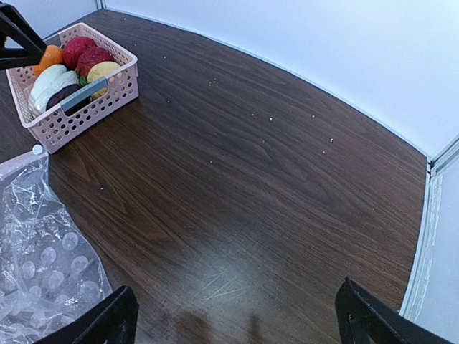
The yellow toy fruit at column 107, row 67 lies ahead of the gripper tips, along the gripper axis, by thirty-two centimetres.
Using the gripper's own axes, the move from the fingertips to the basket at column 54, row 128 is twenty-eight centimetres to the left, three centimetres up and twenty-four centimetres forward.
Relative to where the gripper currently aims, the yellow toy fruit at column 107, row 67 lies twenty-one centimetres to the left and eleven centimetres up.
